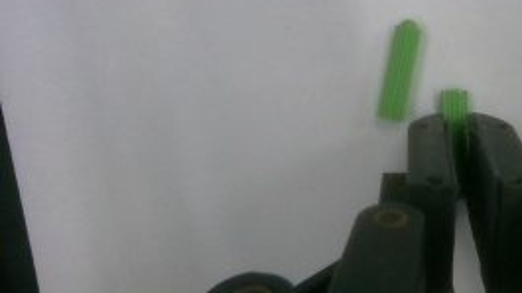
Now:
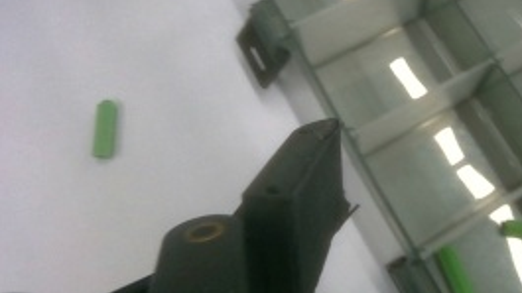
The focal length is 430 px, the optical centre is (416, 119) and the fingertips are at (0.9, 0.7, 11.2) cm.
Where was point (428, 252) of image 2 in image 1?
out of view
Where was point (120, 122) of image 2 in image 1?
[418, 62]
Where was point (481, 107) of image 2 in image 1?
out of view
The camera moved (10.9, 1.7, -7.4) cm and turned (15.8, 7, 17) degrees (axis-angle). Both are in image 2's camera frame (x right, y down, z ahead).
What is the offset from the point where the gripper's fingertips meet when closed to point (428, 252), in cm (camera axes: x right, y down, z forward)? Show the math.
Match in image 1: out of view, so can't triangulate
Depth: about 14.3 cm
Right of the camera = (x - centre x) * depth / focal length = (428 - 416) * 14.3 / 430 = 0.4 cm
Down from the camera = (y - centre y) * depth / focal length = (252 - 119) * 14.3 / 430 = 4.4 cm
Offset = (right, down, depth) - fingertips = (0.4, 4.4, 14.3) - (0.9, 0.7, 11.2) = (-0.5, 3.7, 3.1) cm
Would closing now pinch that exact spot? no
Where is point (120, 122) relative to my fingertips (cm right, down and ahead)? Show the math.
Match in image 1: (418, 62)
Lens distortion: small
Without the rotation = (418, 62) rotated by (-15.8, -7, -17) degrees = (366, 190)
Disparity in x = 366 - 120 = 246 px
Pixels from centre = 366 - 416 = -50 px
Depth = (focal length * move right - pixels from centre * move ahead) / disparity = (430 * 10.9 - (-50) * (-7.4)) / 246 = (4687 - 370) / 246 = 4317 / 246 = 17.5 cm
Right of the camera: about -12.2 cm
Down from the camera: about 0.1 cm
Offset = (right, down, depth) - fingertips = (-12.2, 0.1, 17.5) - (0.9, 0.7, 11.2) = (-13.1, -0.6, 6.3) cm
Would closing now pinch that exact spot? no
